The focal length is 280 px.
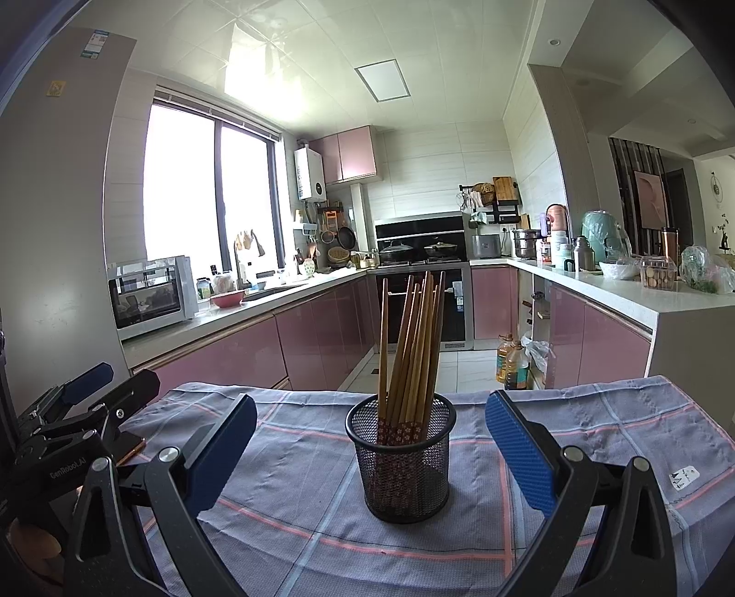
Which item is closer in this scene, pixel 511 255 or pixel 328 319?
pixel 328 319

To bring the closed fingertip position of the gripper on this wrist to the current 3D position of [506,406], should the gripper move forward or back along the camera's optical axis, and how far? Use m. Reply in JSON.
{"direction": "back", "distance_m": 0.034}

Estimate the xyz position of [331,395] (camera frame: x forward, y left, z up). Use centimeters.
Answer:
(42.5, 5.8, -12.0)

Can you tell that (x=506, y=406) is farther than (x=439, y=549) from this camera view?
No

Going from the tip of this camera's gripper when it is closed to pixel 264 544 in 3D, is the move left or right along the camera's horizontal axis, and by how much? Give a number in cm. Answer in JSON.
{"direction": "left", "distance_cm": 9.2}

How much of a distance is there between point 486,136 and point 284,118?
6.544 ft

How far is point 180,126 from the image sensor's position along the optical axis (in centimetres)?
119.4

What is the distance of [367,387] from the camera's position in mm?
1986

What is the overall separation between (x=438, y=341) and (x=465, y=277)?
2.118 metres

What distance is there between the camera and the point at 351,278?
2.111m

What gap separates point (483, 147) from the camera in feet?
7.672

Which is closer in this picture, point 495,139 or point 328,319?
point 328,319

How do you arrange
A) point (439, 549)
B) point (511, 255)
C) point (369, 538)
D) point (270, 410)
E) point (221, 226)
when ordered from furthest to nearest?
point (511, 255) > point (221, 226) > point (270, 410) > point (369, 538) > point (439, 549)

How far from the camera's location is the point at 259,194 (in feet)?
6.956

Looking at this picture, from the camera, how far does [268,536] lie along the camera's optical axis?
0.185 m

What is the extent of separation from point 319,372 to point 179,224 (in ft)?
4.069

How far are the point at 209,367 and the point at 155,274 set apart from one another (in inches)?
15.12

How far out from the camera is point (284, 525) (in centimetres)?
20.0

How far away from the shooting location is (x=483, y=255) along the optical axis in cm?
225.6

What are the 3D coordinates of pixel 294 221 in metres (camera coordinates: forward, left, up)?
(2.355, 0.660, 0.862)

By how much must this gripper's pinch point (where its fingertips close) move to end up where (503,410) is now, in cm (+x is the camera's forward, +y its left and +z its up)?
(-3.5, -5.0, 0.1)

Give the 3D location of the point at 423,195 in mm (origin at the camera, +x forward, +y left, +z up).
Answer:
(2658, -563, 1256)

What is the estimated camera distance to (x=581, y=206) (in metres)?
1.250

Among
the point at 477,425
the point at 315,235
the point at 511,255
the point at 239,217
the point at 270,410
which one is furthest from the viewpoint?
the point at 315,235

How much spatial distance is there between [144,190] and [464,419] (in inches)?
67.32

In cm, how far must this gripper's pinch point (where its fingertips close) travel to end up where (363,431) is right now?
11.9

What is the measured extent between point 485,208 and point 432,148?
0.842 m
